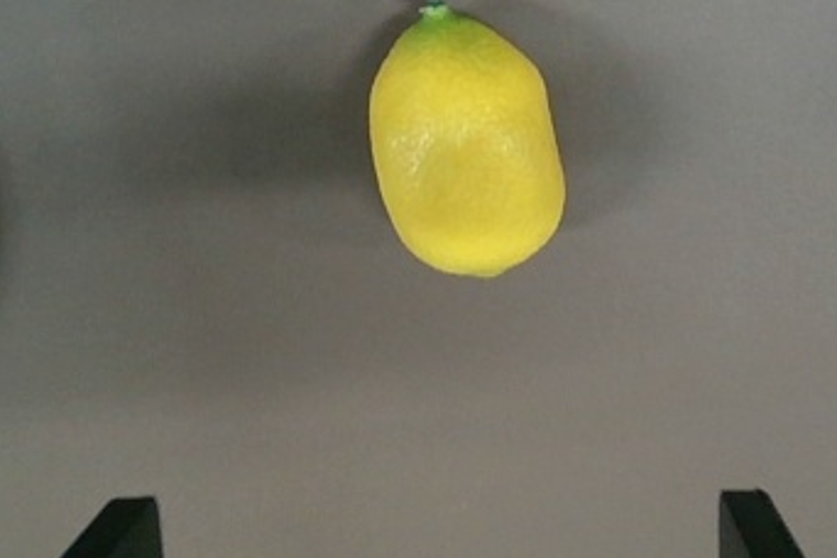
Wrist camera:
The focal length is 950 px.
(1) What's the actual width across the lemon?
a. 5.7 cm b. 12.4 cm c. 27.0 cm
Solution: a.
(2) Need to know how long the lemon is before moving on.
a. 13.2 cm b. 9.0 cm c. 6.1 cm
Solution: b.
(3) Can you tell how far the lemon is from the camera?
a. 129.5 cm b. 28.4 cm c. 60.7 cm d. 276.5 cm
Solution: b.
